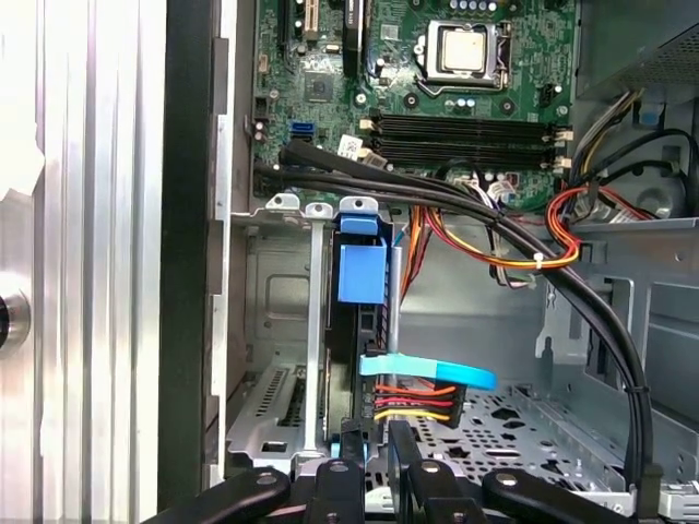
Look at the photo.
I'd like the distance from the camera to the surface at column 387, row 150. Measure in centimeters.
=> 32.6
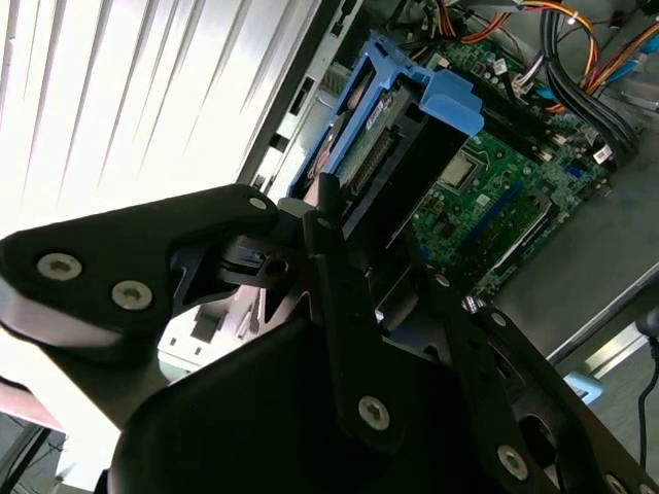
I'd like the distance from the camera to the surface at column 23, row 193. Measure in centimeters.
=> 49.9
